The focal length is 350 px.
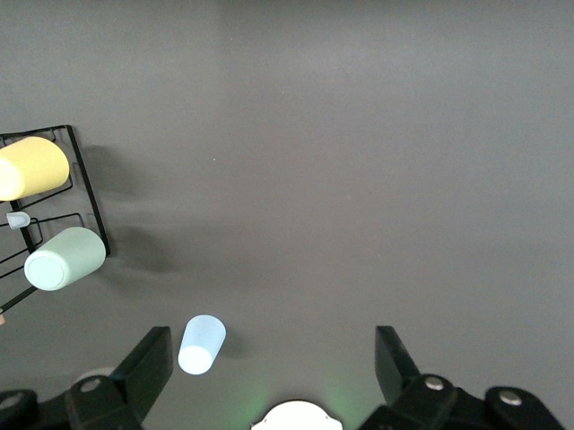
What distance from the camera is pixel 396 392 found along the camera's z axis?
0.383ft

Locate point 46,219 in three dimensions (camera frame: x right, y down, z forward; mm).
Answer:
(-419, 5, 593)

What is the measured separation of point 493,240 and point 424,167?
0.193 metres

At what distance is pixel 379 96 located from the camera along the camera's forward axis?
54.6 cm

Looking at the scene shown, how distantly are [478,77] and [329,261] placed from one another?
384 mm

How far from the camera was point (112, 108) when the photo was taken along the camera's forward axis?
54.3 centimetres

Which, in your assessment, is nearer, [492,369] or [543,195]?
[543,195]

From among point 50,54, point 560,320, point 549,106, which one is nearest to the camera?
point 50,54

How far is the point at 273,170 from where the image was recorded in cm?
57.6

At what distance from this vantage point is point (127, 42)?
1.695ft

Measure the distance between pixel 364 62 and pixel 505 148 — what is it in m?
0.277

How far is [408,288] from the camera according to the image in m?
0.643

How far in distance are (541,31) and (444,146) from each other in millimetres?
214

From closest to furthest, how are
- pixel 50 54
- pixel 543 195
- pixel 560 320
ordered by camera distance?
pixel 50 54, pixel 543 195, pixel 560 320

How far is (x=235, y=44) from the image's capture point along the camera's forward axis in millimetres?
520

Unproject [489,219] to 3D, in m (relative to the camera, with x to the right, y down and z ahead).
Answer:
(0.353, 0.006, 0.608)

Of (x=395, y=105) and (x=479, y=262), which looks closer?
(x=395, y=105)

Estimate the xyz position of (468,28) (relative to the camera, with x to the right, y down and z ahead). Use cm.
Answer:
(27.2, -28.6, 52.1)

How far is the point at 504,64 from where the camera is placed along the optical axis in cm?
53.6

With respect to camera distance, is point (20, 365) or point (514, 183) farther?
point (20, 365)

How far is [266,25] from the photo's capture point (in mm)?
514

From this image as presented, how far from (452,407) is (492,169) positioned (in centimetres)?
58.6

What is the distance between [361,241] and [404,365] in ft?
1.660
